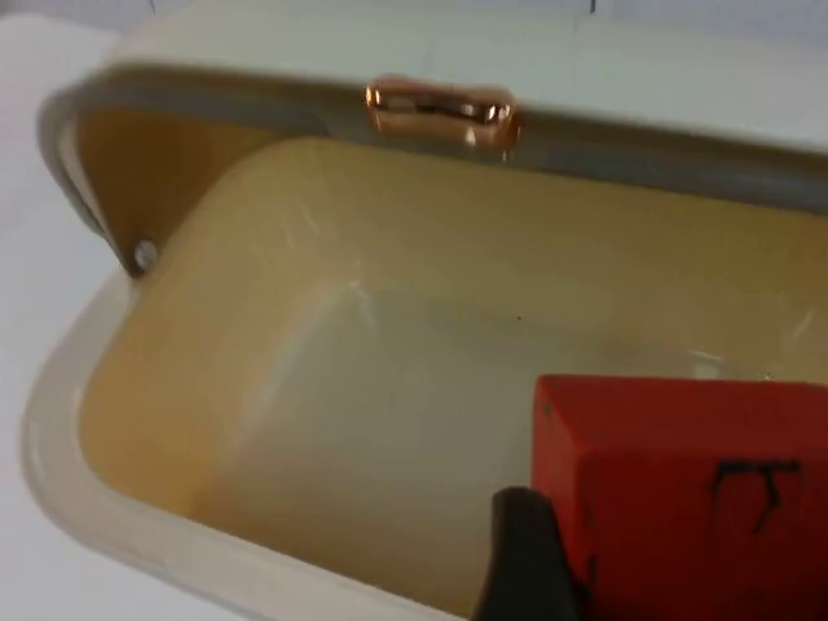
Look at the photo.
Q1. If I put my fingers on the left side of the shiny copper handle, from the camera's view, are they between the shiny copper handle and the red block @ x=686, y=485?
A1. no

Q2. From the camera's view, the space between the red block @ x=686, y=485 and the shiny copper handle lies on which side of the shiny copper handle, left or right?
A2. right

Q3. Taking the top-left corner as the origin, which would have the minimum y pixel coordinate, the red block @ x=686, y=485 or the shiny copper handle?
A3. the shiny copper handle

